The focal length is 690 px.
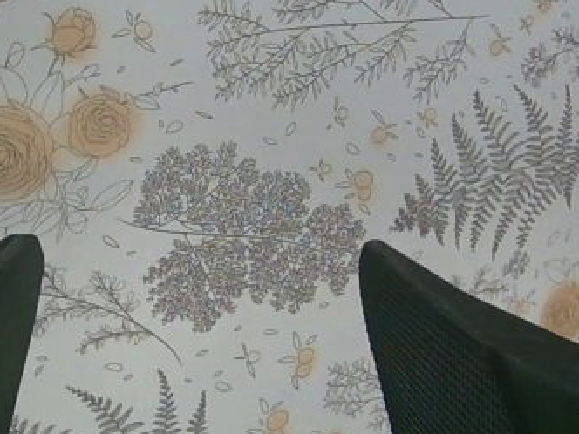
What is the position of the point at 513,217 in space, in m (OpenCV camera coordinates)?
(0.131, -0.001, 0.423)

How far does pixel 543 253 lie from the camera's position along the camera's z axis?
44.4 cm

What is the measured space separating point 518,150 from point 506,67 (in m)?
0.051

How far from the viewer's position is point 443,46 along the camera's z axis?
1.192 ft

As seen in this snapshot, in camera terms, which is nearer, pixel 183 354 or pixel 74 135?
pixel 74 135

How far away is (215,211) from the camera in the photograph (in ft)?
1.035

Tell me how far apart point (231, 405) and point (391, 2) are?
0.705 feet

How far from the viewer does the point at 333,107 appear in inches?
13.25

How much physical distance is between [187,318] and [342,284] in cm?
8.8

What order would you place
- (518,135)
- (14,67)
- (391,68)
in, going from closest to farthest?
(14,67) → (391,68) → (518,135)

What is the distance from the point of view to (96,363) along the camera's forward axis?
302mm

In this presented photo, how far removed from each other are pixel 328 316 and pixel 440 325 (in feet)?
0.866

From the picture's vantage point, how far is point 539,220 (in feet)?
1.430

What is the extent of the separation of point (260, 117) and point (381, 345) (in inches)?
7.62

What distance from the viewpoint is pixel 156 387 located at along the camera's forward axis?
0.322m

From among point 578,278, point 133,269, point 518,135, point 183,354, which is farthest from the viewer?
point 578,278

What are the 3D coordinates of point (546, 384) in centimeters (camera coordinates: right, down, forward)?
(2.7, 1.8, 7.8)

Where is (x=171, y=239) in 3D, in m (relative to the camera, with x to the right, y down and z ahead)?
(-0.053, 0.010, 0.307)

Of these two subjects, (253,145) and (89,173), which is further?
(253,145)

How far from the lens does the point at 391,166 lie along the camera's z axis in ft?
1.196

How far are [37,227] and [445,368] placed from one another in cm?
21.3

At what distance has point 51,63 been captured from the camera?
26.0 cm

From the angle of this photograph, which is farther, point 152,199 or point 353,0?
point 353,0
